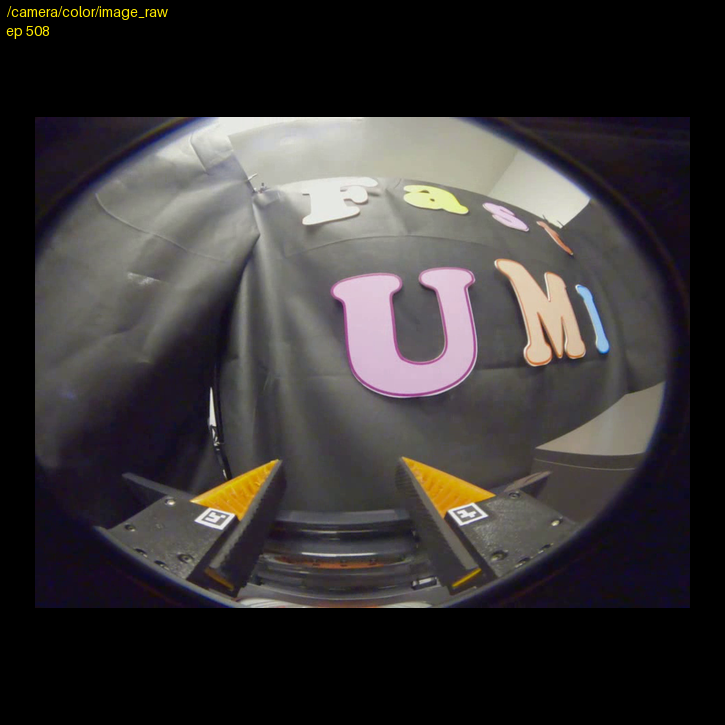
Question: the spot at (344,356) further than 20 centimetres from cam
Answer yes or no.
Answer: yes

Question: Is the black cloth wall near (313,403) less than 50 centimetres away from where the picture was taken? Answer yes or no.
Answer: yes

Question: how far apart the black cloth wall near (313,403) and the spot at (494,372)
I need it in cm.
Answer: 37.9 centimetres

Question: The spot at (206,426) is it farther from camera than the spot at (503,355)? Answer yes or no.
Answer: no

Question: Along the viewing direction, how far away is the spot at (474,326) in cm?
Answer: 41.3 centimetres

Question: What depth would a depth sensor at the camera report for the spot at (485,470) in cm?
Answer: 37.2 centimetres

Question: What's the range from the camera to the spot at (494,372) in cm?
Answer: 40.2 centimetres

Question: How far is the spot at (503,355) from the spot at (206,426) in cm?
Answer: 61.1 centimetres

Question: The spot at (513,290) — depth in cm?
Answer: 41.4 centimetres

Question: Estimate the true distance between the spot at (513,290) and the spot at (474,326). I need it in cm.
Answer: 17.3 centimetres

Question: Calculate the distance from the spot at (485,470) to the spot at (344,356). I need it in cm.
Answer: 42.0 centimetres

